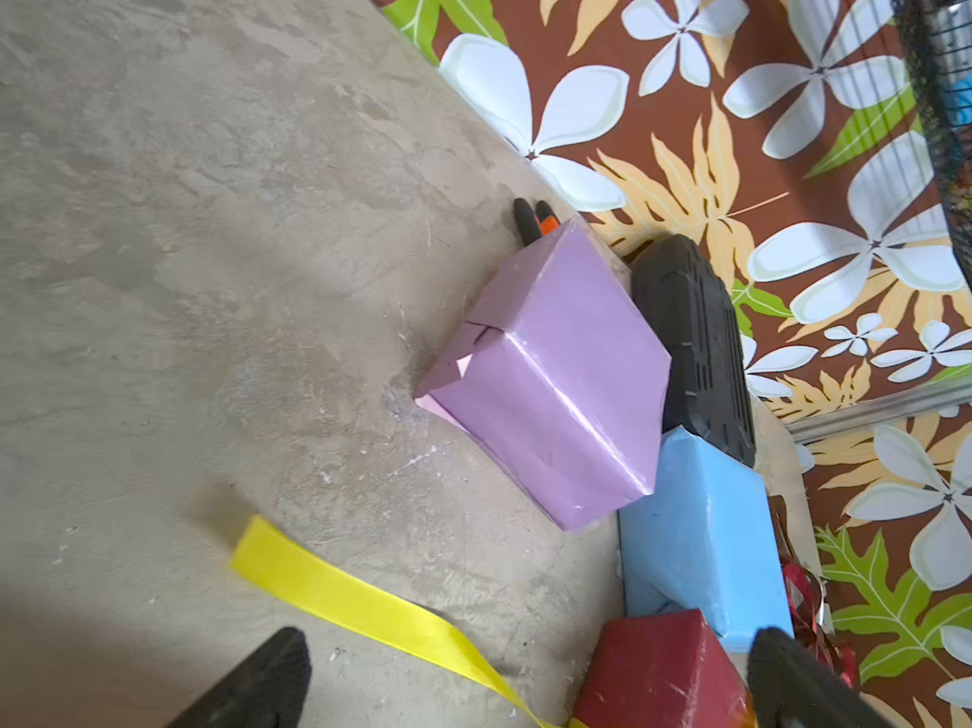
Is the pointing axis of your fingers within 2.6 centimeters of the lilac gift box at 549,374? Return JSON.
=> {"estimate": true}
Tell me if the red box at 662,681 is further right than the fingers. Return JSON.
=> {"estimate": true}
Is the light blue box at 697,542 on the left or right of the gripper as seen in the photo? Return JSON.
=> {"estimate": "right"}
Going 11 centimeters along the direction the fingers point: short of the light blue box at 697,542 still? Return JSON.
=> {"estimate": true}
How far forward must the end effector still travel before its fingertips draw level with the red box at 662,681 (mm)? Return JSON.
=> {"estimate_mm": 101}
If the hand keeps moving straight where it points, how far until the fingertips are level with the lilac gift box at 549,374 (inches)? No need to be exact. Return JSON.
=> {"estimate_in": 6}
